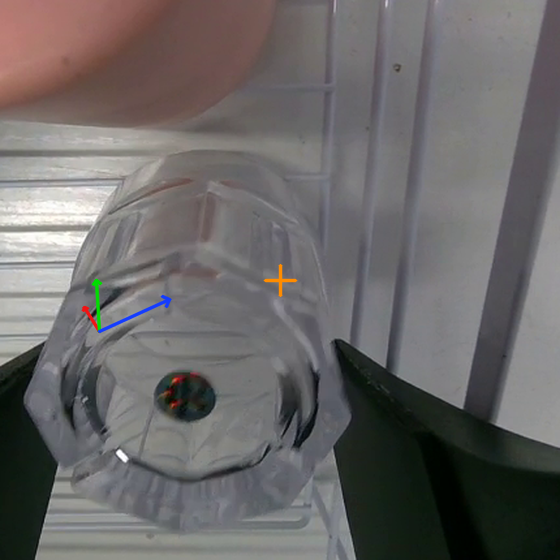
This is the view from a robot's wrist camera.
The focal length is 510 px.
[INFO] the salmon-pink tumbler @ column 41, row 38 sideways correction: Left: 0.4 inches.
